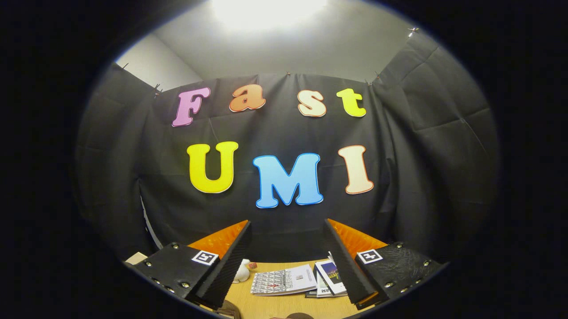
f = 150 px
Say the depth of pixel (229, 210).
0.656 m
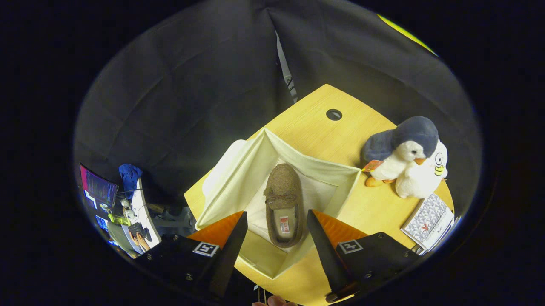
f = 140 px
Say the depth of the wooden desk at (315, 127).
0.431 m
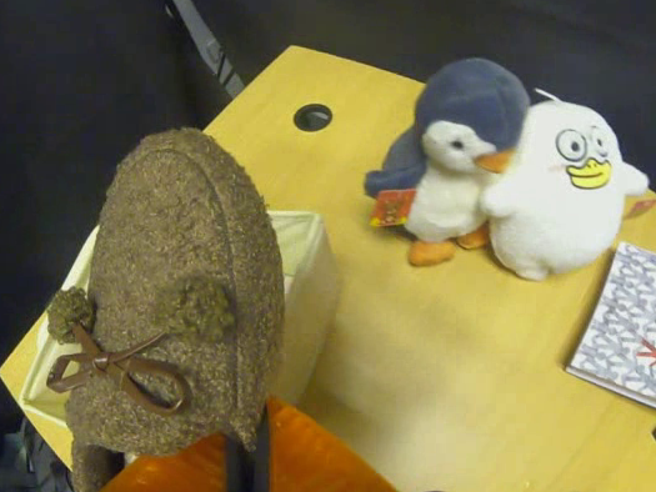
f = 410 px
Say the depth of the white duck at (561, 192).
0.324 m
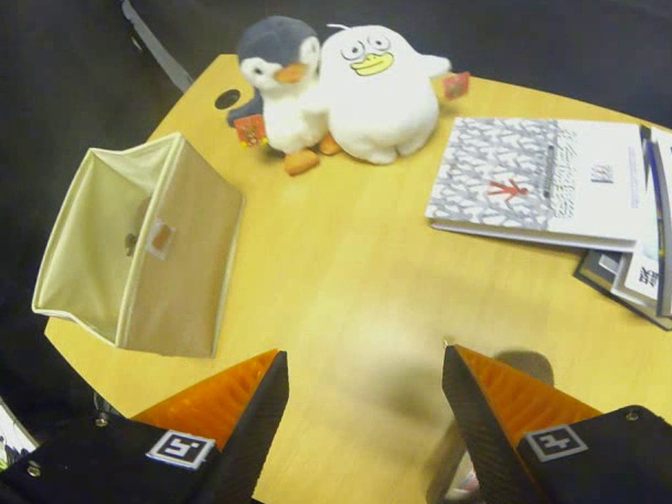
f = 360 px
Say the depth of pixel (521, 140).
0.379 m
